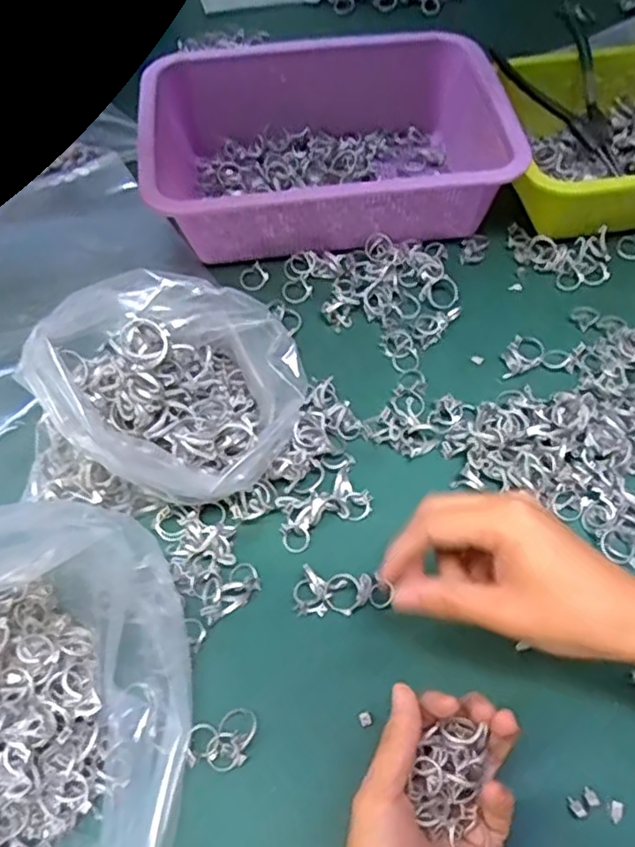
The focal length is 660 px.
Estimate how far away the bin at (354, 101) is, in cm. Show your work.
Opposite edges: (137, 177), (526, 135)
Real size ≈ 34.4 cm
Size in pixels = √((526 − 137)² + (177 − 135)²) = 391 px
Depth = focal length × real size ÷ size in pixels = 660 × 34.4 ÷ 391 = 58.1 cm
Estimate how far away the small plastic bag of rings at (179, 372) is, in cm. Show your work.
Opposite edges: (20, 381), (307, 381)
Real size ≈ 18.3 cm
Size in pixels = 307 − 20 = 287 px
Depth = focal length × real size ÷ size in pixels = 660 × 18.3 ÷ 287 = 42.1 cm
